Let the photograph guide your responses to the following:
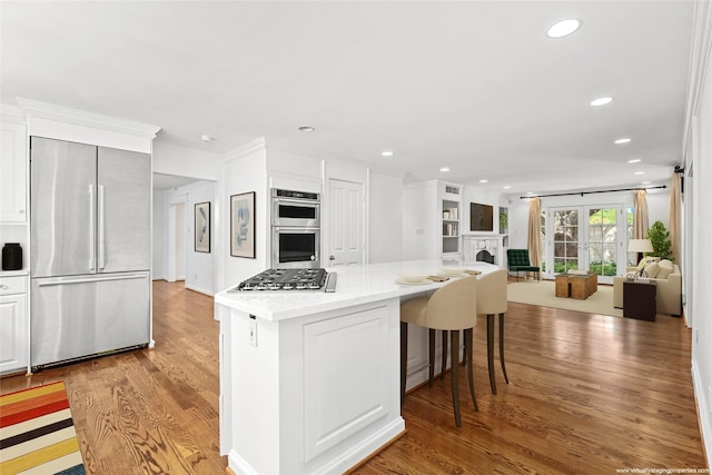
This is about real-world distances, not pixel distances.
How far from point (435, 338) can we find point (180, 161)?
3.76 metres

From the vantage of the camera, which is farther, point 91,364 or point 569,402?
point 91,364

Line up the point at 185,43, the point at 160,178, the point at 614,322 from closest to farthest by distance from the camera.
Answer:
the point at 185,43, the point at 614,322, the point at 160,178

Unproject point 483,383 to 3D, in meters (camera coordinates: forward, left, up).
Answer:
(2.82, -1.04, -1.19)

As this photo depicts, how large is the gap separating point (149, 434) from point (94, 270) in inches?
77.0

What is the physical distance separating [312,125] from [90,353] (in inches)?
122

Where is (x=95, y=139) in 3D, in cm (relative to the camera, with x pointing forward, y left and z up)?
(333, 251, 94)

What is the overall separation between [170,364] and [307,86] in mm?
2780

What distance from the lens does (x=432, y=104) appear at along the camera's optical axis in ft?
9.92

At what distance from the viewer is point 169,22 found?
73.0 inches

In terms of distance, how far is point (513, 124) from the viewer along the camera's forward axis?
357 cm

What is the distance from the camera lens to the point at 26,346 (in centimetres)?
303

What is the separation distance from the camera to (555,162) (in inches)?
218

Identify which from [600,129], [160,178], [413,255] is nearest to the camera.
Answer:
[600,129]

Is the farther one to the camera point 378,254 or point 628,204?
point 628,204

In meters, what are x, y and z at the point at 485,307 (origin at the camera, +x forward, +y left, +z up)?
(2.57, -0.96, -0.52)

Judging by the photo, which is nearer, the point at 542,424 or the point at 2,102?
the point at 542,424

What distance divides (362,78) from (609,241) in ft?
28.4

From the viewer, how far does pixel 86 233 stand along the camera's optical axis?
129 inches

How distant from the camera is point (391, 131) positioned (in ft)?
12.5

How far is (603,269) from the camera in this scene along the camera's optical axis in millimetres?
8570

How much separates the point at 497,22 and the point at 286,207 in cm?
308

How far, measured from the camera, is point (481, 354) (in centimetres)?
348
